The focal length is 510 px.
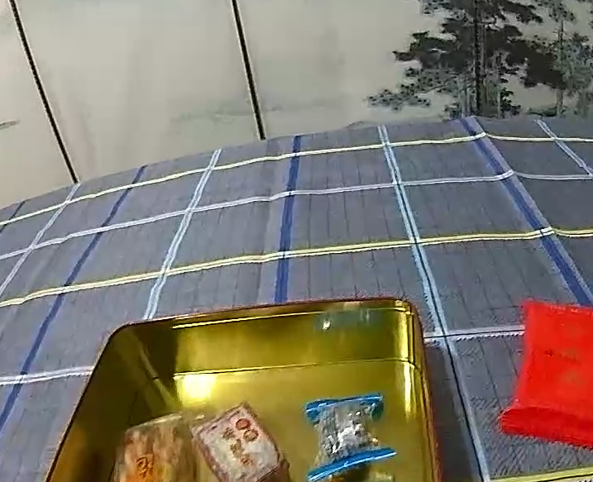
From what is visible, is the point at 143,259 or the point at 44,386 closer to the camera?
the point at 44,386

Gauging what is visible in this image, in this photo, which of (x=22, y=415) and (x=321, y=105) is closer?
(x=22, y=415)

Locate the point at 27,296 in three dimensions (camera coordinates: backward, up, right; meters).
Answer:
(-0.448, -0.039, -0.262)

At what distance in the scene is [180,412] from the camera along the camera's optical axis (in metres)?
0.284

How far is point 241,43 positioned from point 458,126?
2.080ft

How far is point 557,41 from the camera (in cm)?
101.1

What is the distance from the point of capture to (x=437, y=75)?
1.072m

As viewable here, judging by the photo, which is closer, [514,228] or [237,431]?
[237,431]

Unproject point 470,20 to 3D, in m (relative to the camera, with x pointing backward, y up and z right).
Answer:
(-0.998, 0.502, 0.355)

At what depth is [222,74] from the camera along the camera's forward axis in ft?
3.633

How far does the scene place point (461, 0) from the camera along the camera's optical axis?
38.38 inches

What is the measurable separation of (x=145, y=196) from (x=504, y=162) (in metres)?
0.398

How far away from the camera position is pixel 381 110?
1.128 metres

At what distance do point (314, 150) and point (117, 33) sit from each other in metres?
0.731

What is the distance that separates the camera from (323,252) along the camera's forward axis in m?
0.404

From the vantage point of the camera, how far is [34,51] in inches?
41.71

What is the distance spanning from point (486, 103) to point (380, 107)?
244 mm

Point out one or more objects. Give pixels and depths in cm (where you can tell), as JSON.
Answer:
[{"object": "blue-ended candy", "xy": [345, 436], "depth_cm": 22.4}, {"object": "checked tablecloth", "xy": [256, 245], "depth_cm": 43.2}, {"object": "gold tin", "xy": [419, 397]}, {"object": "red packet", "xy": [562, 373], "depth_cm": 24.2}]
